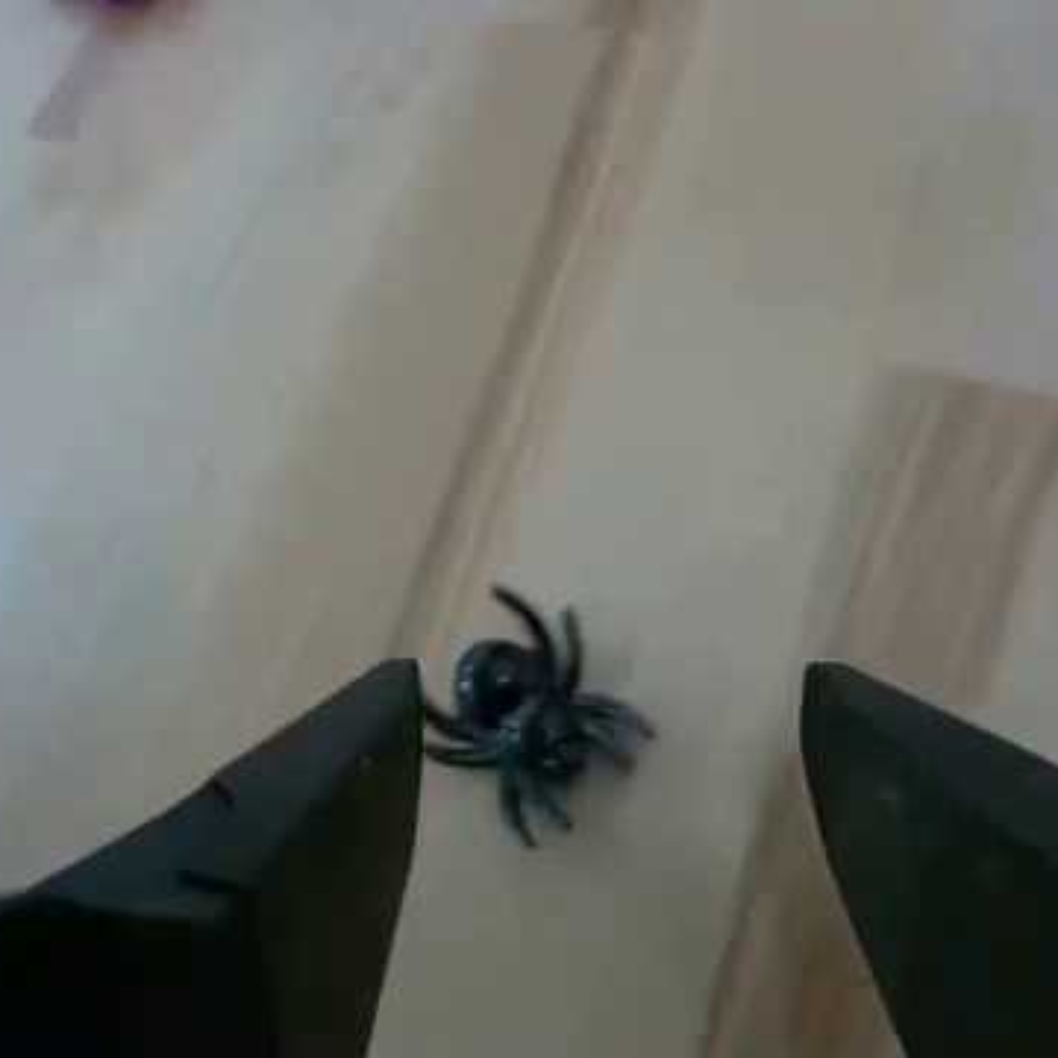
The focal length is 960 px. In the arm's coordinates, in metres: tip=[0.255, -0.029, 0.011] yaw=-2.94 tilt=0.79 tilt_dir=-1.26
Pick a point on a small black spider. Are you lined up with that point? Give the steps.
Small black spider: at (533, 709)
Going straight down, the gripper lands at: (622, 745)
Gap right in the picture ≈ -0.012 m
Gap up in the picture ≈ 0.006 m
Picture right, in the arm's axes = (cos(yaw), sin(yaw)) = (cos(-2.94), sin(-2.94)) = (-0.980, -0.200)
Picture up, in the arm's axes = (-sin(yaw), cos(yaw)) = (0.200, -0.980)
Move = gap right × picture right + gap up × picture up = -0.012 × (-0.980, -0.200) + 0.006 × (0.200, -0.980) = (0.013, -0.003) m
Goal = tip + move = (0.255, -0.029) + (0.013, -0.003) = (0.268, -0.032) m
Distance to move = √(0.013² + (-0.003)²) = 0.013 m
Lined up (within 0.02 m)? 0.013 < 0.02, so yes
